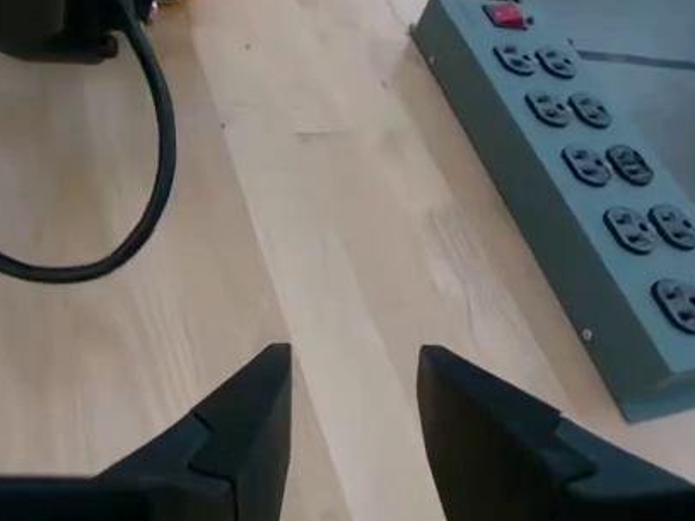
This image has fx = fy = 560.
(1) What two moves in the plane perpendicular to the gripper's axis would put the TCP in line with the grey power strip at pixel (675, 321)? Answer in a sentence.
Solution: The gripper should go 18.1 centimetres to the right and 7.1 centimetres down.
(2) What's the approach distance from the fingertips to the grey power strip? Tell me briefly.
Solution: Roughly 16.2 centimetres.
